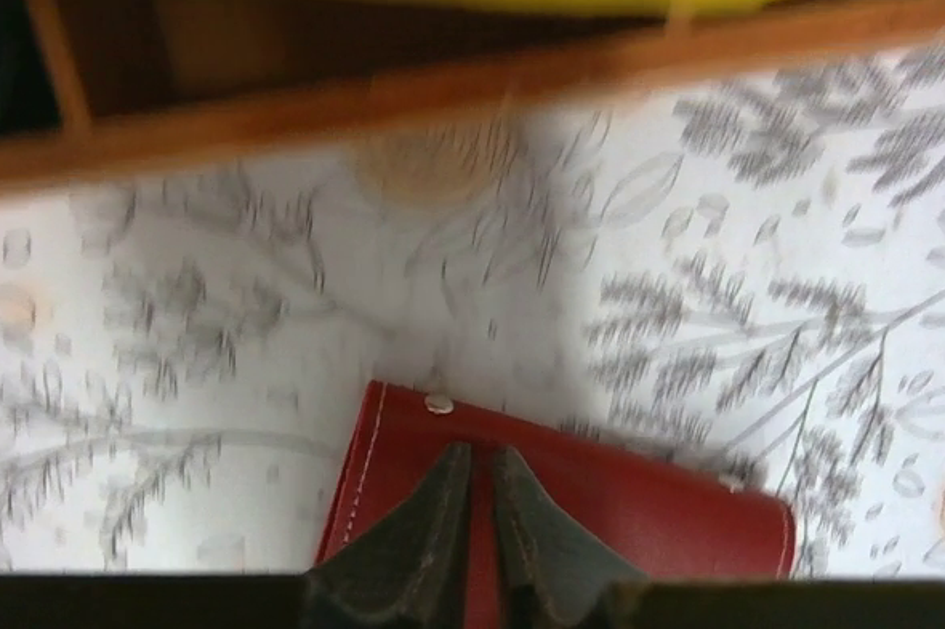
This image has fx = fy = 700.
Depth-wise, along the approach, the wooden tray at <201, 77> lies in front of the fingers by 5.0 cm.
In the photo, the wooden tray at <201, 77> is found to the left of the gripper.
